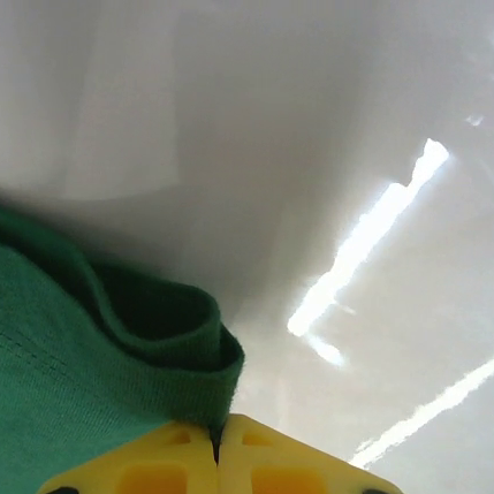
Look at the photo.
How far ahead of your fingertips is the green cloth at [12, 356], counting only the way the gripper faces? Reply in plain English.
1.1 centimetres along the approach axis.
Give the vertical distance between the gripper's pointing direction and the green cloth at [12, 356] in the hand-mounted camera view. Reply in plain English.
A correction of 1.2 centimetres up.
For the green cloth at [12, 356], what's the left/right correction for the gripper? Reply in plain English.
Close to 4.6 centimetres left.
